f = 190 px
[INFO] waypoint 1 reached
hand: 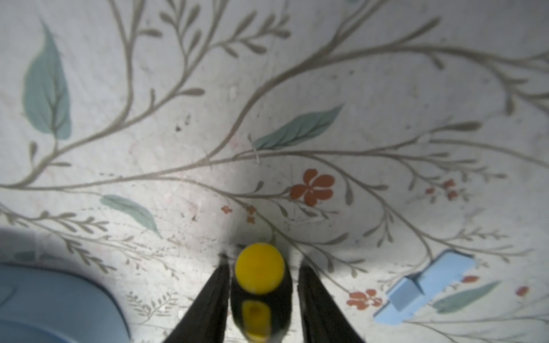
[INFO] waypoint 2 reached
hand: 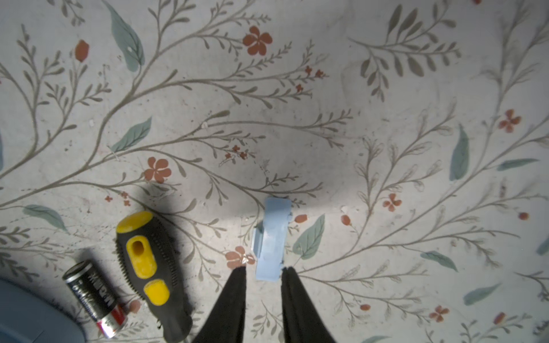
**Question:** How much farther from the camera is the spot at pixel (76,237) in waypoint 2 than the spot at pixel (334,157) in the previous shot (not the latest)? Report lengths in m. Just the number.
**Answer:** 0.056

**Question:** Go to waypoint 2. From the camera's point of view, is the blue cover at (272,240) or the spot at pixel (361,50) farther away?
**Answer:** blue cover at (272,240)

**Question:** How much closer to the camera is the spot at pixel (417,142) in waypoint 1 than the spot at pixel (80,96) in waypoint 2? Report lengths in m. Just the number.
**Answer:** 0.042

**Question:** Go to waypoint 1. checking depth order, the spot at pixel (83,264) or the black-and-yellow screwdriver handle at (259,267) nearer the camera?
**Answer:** black-and-yellow screwdriver handle at (259,267)

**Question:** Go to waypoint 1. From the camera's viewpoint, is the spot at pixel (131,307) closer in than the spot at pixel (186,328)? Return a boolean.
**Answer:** False

